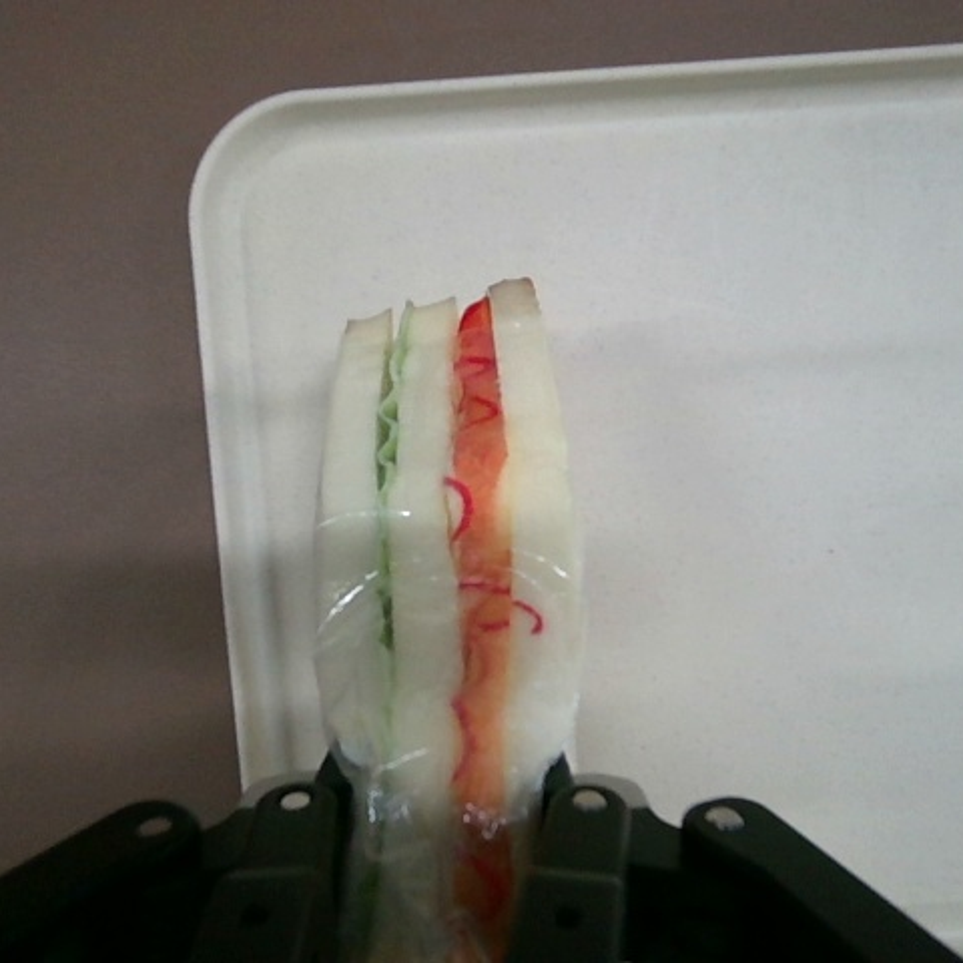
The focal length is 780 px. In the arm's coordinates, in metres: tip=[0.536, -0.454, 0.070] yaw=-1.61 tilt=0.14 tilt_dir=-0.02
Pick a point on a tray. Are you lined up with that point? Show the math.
Tray: at (831, 462)
Going straight down, the gripper lands at: (457, 741)
Offset right in the picture ≈ 0.106 m
Offset up in the picture ≈ 0.057 m
Picture right, in the arm's axes = (cos(yaw), sin(yaw)) = (cos(-1.61), sin(-1.61)) = (-0.039, -0.999)
Picture up, in the arm's axes = (-sin(yaw), cos(yaw)) = (0.999, -0.039)
Move = offset right × picture right + offset up × picture up = 0.106 × (-0.039, -0.999) + 0.057 × (0.999, -0.039) = (0.053, -0.108) m
New position = tip + move = (0.536, -0.454) + (0.053, -0.108) = (0.589, -0.562) m
Distance to move = √(0.053² + (-0.108)²) = 0.120 m
Lined up (within 0.02 m)? 0.120 ≥ 0.02, so no
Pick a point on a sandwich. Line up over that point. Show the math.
Sandwich: at (450, 602)
Going straight down, the gripper lands at: (457, 741)
Offset right in the picture ≈ 0.003 m
Offset up in the picture ≈ 0.035 m
Picture right, in the arm's axes = (cos(yaw), sin(yaw)) = (cos(-1.61), sin(-1.61)) = (-0.039, -0.999)
Picture up, in the arm's axes = (-sin(yaw), cos(yaw)) = (0.999, -0.039)
Move = offset right × picture right + offset up × picture up = 0.003 × (-0.039, -0.999) + 0.035 × (0.999, -0.039) = (0.035, -0.004) m
New position = tip + move = (0.536, -0.454) + (0.035, -0.004) = (0.571, -0.458) m
Distance to move = √(0.035² + (-0.004)²) = 0.035 m
Lined up already (within 0.02 m)? 0.035 ≥ 0.02, so no
